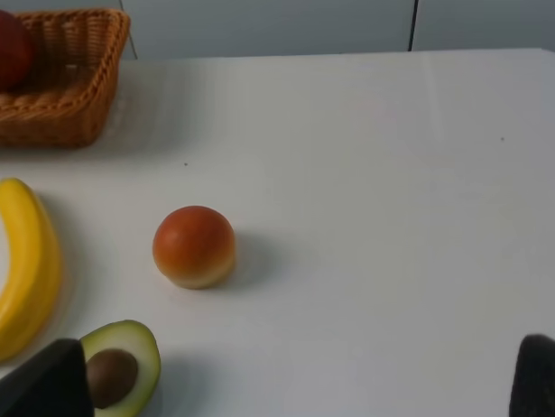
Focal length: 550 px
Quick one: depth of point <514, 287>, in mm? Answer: 433 mm
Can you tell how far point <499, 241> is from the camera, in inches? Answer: 18.2 in
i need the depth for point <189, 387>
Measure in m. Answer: 0.385 m
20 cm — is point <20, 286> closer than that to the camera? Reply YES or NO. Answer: NO
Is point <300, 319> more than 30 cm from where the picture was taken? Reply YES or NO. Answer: YES
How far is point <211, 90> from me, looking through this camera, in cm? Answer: 60.2 cm
